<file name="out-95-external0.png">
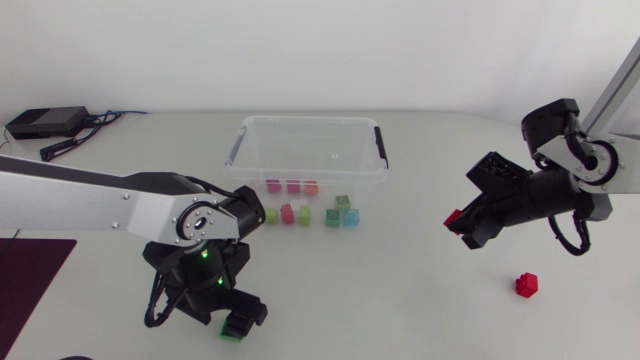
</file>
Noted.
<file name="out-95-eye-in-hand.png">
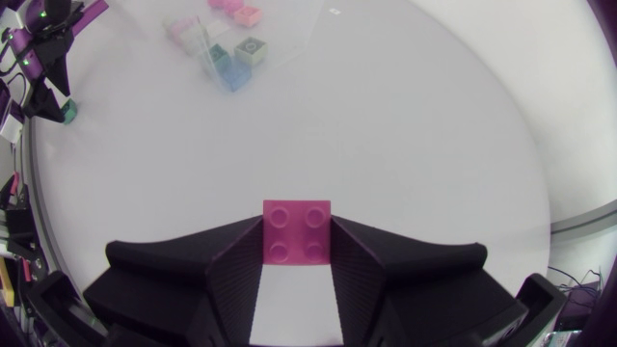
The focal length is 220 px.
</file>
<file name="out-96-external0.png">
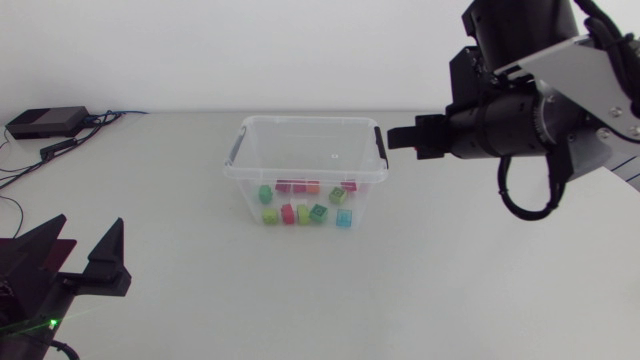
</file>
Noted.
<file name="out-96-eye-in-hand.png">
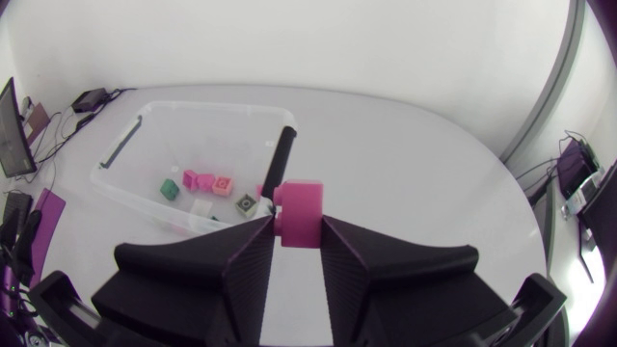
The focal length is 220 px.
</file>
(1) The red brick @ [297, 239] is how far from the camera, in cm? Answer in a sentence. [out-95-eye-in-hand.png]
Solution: The red brick @ [297, 239] lies at roughly 10 cm from the camera.
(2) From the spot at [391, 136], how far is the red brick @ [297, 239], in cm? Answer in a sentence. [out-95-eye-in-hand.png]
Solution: The distance separating the spot at [391, 136] and the red brick @ [297, 239] is roughly 20 cm.
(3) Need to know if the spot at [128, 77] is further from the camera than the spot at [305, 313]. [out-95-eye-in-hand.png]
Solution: Yep
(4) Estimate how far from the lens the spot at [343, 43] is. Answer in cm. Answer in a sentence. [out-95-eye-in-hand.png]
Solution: As far as I can tell, the spot at [343, 43] is 30 cm from the camera.
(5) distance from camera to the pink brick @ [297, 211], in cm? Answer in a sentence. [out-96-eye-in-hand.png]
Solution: The pink brick @ [297, 211] has a depth from the camera of 11 cm.
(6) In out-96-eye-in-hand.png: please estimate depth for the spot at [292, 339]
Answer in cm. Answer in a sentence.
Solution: The distance from the camera to the spot at [292, 339] is 25 cm.
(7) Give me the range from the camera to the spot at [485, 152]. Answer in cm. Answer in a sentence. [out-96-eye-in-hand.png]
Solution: The distance between the lens and the spot at [485, 152] is 52 cm.
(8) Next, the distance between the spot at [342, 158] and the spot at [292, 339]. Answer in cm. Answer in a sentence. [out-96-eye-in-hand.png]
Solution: The distance of the spot at [342, 158] from the spot at [292, 339] is about 38 cm.
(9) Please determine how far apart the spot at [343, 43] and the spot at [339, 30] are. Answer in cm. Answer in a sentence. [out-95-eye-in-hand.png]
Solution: The real-world distance between the spot at [343, 43] and the spot at [339, 30] is approximately 4 cm.
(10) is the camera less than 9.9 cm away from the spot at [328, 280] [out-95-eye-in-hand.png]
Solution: Nope
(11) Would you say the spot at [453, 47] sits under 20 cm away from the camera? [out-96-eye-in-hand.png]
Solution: Nope
